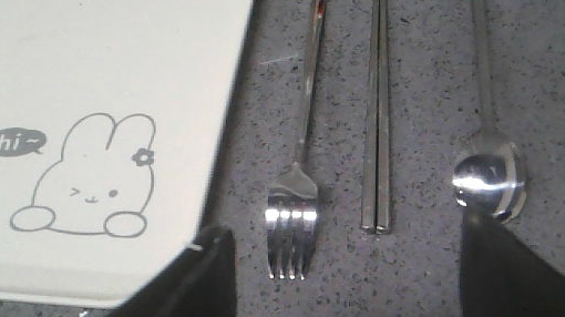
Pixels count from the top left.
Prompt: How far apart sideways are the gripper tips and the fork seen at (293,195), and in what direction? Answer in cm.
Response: Left by 2.7 cm

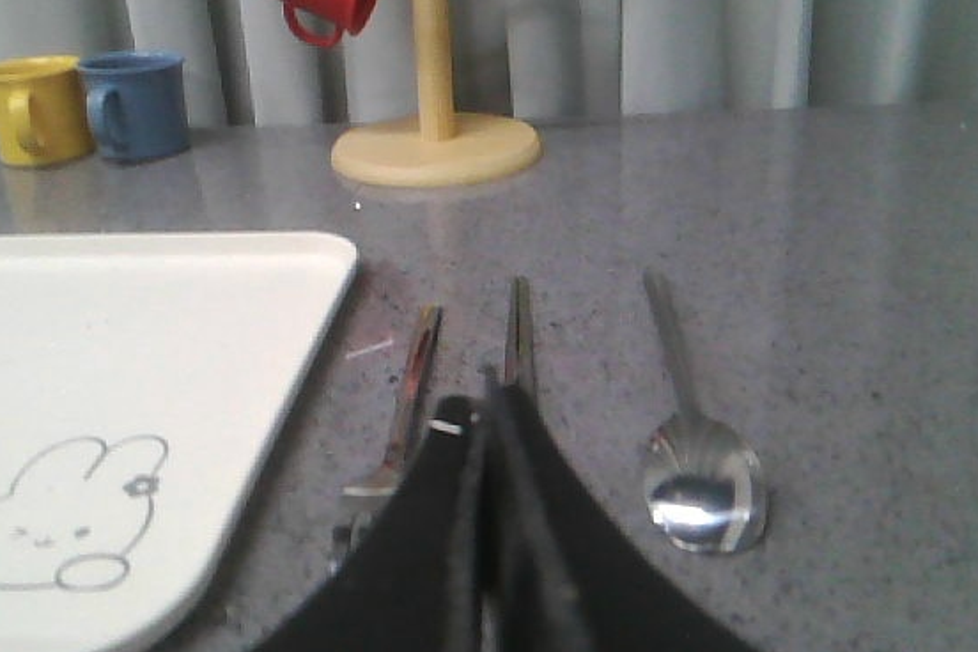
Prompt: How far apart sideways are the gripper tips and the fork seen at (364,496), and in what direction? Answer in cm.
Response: Left by 3.7 cm

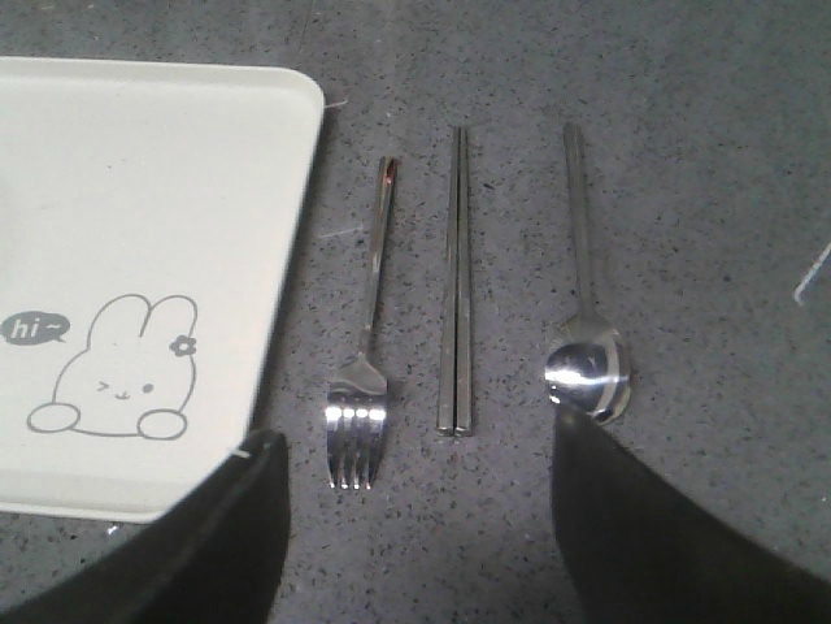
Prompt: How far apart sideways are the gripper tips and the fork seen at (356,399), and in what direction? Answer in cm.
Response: Left by 2.7 cm

